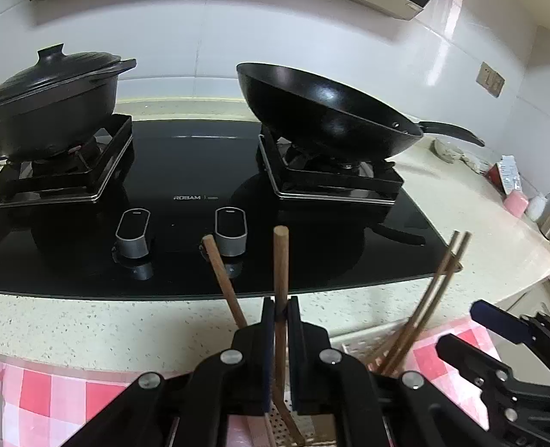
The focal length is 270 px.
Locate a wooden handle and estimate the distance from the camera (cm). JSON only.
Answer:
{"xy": [281, 267], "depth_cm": 11.8}

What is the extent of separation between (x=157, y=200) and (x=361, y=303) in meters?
0.282

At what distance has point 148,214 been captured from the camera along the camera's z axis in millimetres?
256

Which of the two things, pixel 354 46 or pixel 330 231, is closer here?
pixel 330 231

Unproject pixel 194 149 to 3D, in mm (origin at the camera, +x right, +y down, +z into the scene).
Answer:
(-142, -133, 447)

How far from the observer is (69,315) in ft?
0.621

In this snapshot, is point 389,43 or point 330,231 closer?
point 330,231

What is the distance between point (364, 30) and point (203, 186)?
58.6 cm

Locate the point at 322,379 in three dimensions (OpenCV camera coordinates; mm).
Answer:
(16, 51, 76)

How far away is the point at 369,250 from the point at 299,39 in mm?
532

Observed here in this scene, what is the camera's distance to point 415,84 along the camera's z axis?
656 mm

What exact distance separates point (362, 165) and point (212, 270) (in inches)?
11.54

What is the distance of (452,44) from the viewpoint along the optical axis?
1.818ft

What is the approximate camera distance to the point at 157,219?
30.2 centimetres

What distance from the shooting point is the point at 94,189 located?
301 mm

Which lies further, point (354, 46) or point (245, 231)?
point (354, 46)

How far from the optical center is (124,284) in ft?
0.749

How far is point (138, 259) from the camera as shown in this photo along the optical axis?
0.833 ft
